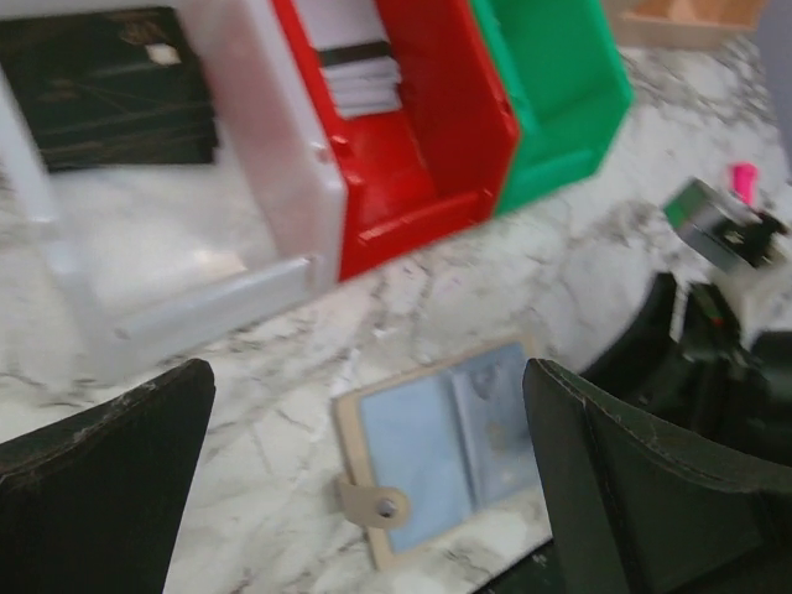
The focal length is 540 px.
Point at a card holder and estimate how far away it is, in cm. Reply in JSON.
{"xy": [432, 427], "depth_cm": 33.5}
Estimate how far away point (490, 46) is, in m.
0.299
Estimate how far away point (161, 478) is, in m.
0.113
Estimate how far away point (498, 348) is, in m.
0.375
